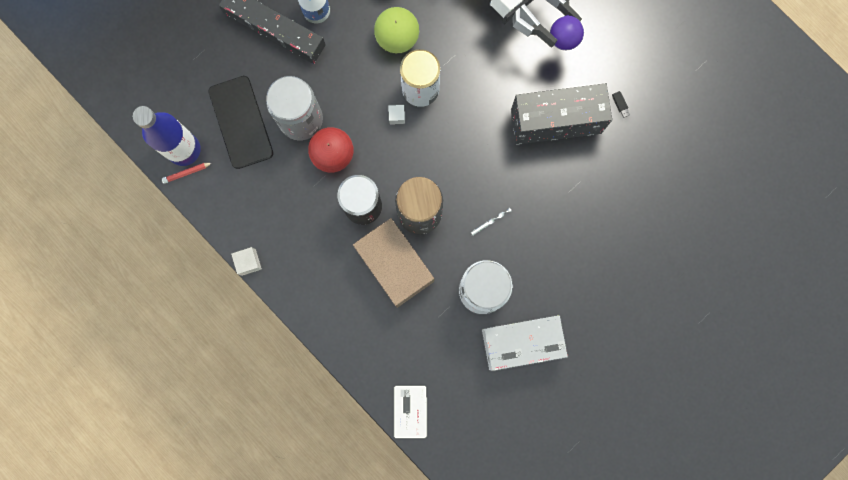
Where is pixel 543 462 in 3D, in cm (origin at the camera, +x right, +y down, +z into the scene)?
(20.1, 37.3, 154.3)

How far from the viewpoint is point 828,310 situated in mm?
1571

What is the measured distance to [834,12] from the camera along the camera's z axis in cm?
230.2

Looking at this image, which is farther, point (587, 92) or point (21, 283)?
point (21, 283)

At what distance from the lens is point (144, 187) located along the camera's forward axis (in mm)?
2259

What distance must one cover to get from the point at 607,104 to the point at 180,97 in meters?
0.740

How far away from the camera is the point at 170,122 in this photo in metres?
1.454

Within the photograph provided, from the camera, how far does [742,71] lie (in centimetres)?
162.2

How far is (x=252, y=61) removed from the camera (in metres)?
1.629

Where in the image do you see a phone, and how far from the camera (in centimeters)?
(240, 122), 160.7 centimeters

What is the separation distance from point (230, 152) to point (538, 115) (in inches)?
21.07

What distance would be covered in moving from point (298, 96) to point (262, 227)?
0.826 ft

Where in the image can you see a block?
(396, 114)

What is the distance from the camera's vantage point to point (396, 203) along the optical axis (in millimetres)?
1466

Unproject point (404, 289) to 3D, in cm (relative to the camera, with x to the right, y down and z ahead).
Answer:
(-3.2, 8.1, 150.7)

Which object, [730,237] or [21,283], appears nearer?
[730,237]

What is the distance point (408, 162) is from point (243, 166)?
28.7 centimetres

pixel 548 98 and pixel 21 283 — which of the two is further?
pixel 21 283

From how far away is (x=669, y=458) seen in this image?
1.543m
